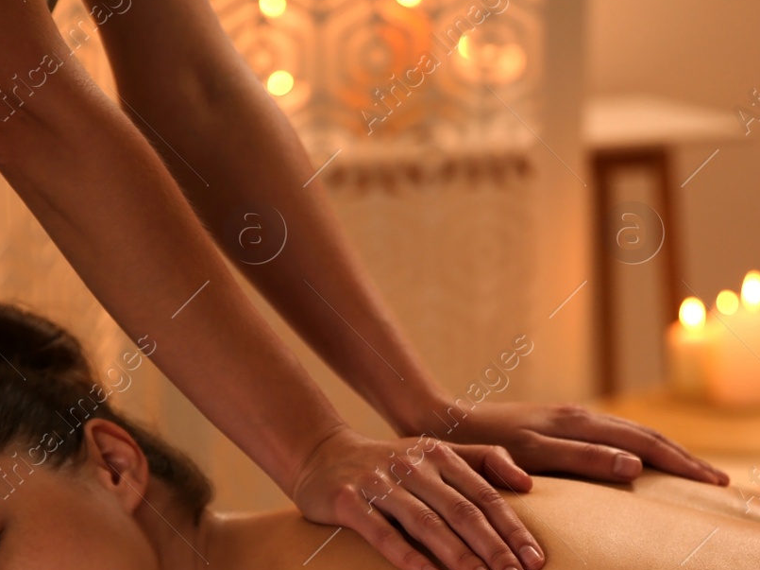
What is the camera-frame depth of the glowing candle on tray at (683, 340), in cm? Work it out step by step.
Edges: (688, 296), (686, 396)
Real span across the view ~ 17.1 cm
Span in pixels = sqrt((688 - 686)**2 + (396 - 296)**2) = 100 px
Focal length ~ 1200 px
Depth = focal length * real span / span in pixels = 1200 * 17.1 / 100 = 205.2 cm
